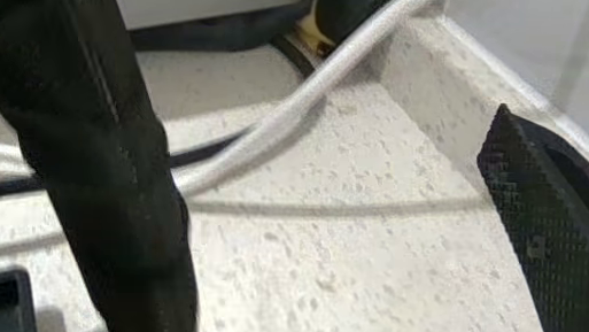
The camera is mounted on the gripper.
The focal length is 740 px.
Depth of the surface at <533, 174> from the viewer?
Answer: 10.9 cm.
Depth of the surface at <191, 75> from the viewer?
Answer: 35.8 cm.
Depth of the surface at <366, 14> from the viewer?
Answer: 35.5 cm.
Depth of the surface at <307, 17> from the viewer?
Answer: 38.4 cm.
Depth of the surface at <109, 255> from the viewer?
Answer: 11.6 cm.
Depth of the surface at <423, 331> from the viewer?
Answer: 26.7 cm.
